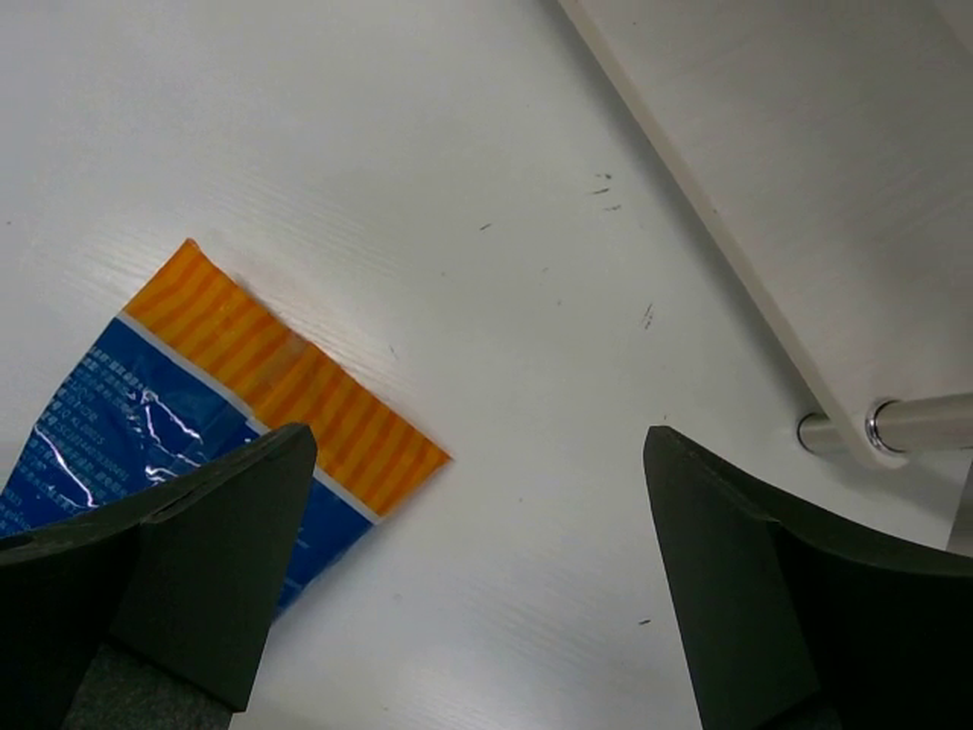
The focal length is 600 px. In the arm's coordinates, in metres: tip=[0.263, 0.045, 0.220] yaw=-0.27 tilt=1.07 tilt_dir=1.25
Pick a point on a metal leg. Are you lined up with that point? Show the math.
Metal leg: pixel (934, 425)
Where the gripper would land if lowered vertically: (460, 460)
Offset right in the image ≈ 0.216 m
Offset up in the image ≈ 0.015 m
Image right, in the arm's axes = (cos(yaw), sin(yaw)) = (cos(-0.27), sin(-0.27)) = (0.964, -0.267)
Image up, in the arm's axes = (-sin(yaw), cos(yaw)) = (0.267, 0.964)
Move = offset right × image right + offset up × image up = 0.216 × (0.964, -0.267) + 0.015 × (0.267, 0.964) = (0.212, -0.043) m
Target = tip + move = (0.263, 0.045) + (0.212, -0.043) = (0.475, 0.002) m
Distance to move = √(0.212² + (-0.043)²) = 0.216 m
Lined up (within 0.02 m)? 0.216 ≥ 0.02, so no
